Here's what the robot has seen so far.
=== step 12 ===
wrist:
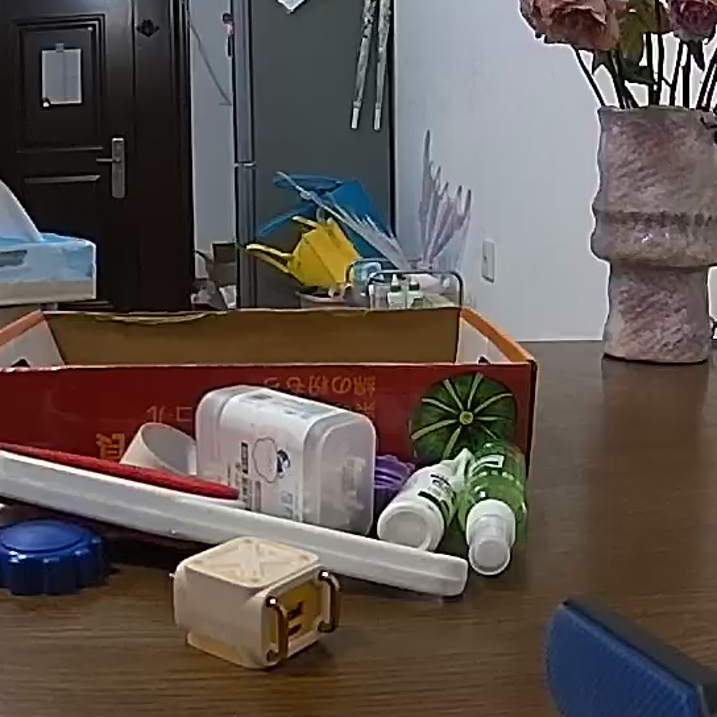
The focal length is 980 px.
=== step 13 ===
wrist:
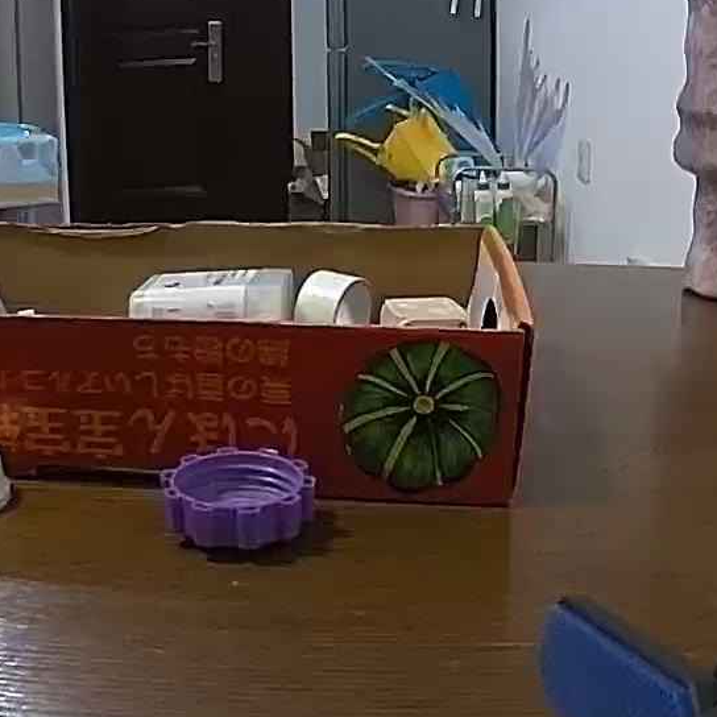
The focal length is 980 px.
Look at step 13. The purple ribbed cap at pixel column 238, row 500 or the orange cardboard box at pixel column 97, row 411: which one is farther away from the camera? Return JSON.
{"estimate": "orange cardboard box"}
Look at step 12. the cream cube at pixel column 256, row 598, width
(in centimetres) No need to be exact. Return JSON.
{"estimate_cm": 6}
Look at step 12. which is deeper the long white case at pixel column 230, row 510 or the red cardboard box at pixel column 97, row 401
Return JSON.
{"estimate": "red cardboard box"}
